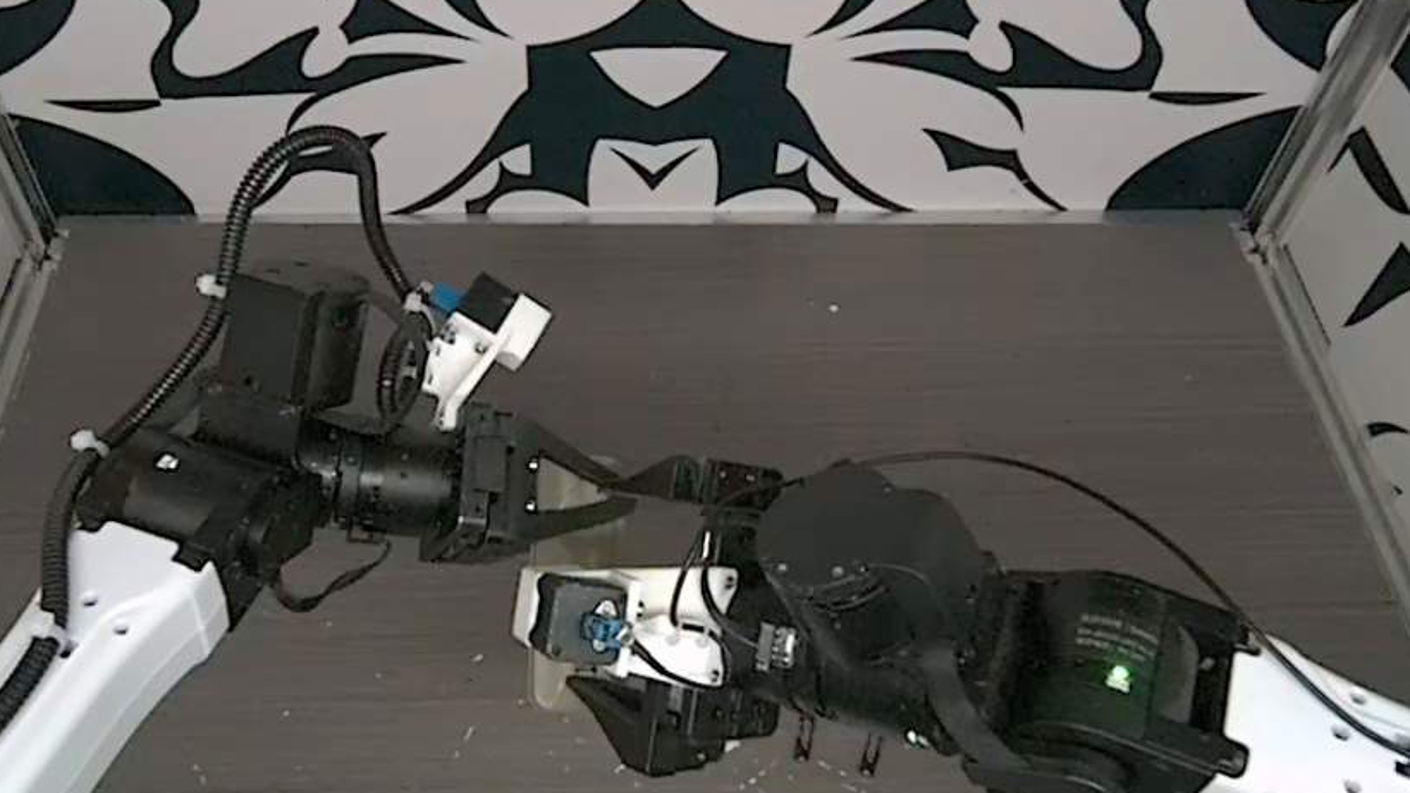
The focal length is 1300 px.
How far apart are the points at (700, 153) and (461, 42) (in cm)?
24.9
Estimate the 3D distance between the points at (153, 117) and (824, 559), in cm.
92.1
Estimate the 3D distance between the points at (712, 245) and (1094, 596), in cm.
83.9
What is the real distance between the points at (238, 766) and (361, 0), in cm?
61.8
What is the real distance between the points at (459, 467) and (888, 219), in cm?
75.8
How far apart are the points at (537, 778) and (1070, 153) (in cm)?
75.4
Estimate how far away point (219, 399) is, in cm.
59.7
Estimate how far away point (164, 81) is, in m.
1.156
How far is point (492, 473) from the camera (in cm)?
62.6
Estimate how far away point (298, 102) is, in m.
1.180
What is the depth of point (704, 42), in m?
1.118
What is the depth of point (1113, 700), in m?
0.446
